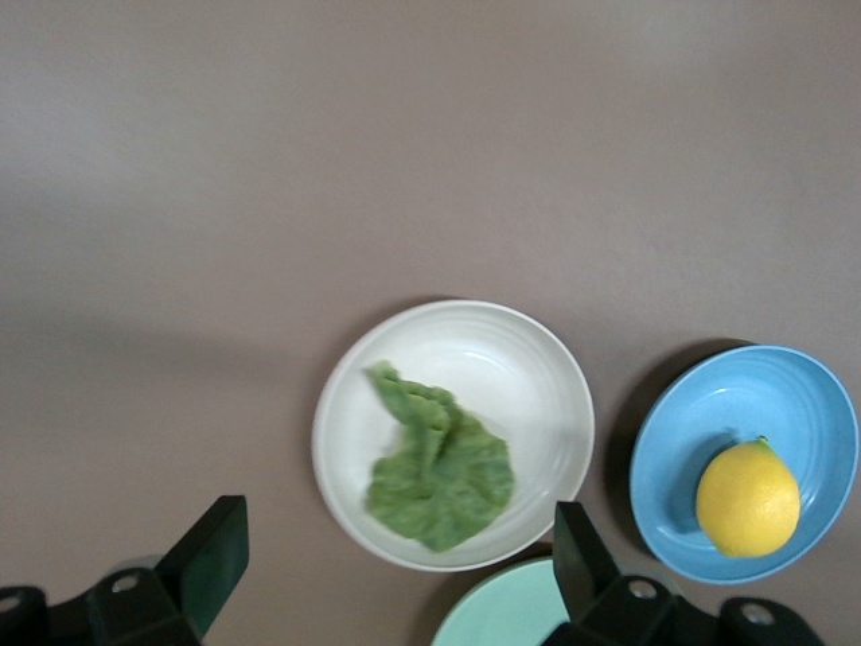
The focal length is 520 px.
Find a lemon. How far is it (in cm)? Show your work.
Position in the image: (748, 498)
Opposite edges: (706, 534), (788, 469)
Apparent size = sqrt((788 - 706)^2 + (534 - 469)^2) = 105 px
Physical size ≈ 7.6 cm
Depth = focal length * physical size / apparent size = 520 * 7.6 / 105 = 37.6 cm
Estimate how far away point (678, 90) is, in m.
0.369
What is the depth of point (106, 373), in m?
0.340
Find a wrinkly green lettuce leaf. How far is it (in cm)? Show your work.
Position in the image: (447, 483)
Opposite edges: (391, 528), (455, 402)
Apparent size = sqrt((455 - 391)^2 + (528 - 402)^2) = 141 px
Physical size ≈ 10.2 cm
Depth = focal length * physical size / apparent size = 520 * 10.2 / 141 = 37.6 cm
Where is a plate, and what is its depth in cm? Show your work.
Position in the image: (503, 364)
Opposite edges: (314, 435), (592, 435)
Apparent size = 592 - 314 = 278 px
Physical size ≈ 19.5 cm
Depth = focal length * physical size / apparent size = 520 * 19.5 / 278 = 36.5 cm
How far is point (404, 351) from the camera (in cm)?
36.0
